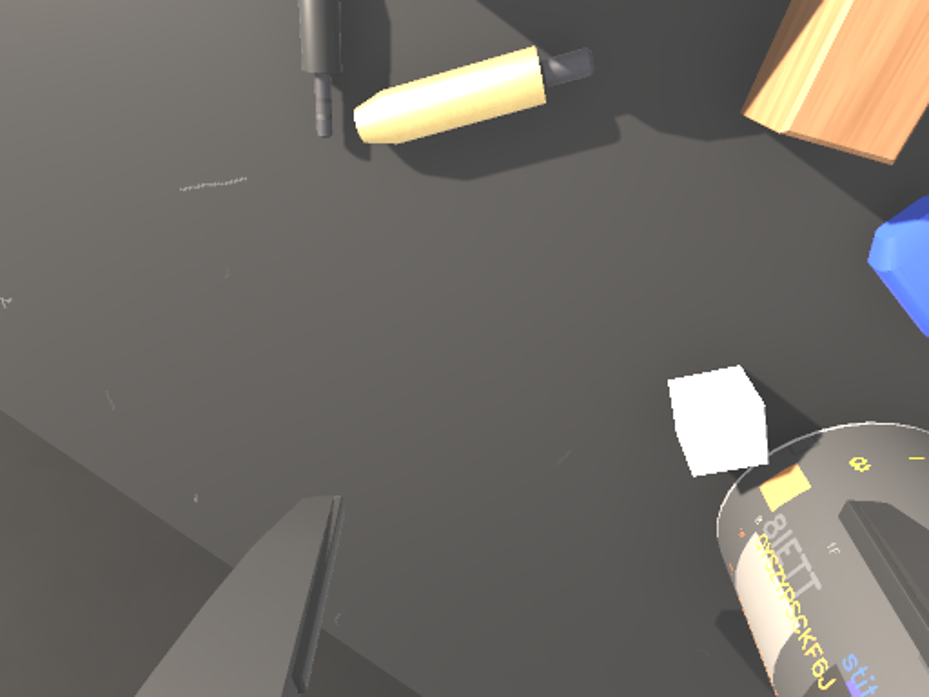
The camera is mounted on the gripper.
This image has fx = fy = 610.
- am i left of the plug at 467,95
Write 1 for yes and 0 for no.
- 0
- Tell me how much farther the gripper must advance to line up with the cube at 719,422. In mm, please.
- About 37 mm
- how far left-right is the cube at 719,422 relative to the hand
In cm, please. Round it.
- Right: 4 cm
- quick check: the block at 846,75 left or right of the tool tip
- Right
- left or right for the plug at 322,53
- Left
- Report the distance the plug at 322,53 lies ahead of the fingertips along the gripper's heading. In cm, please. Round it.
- About 6 cm
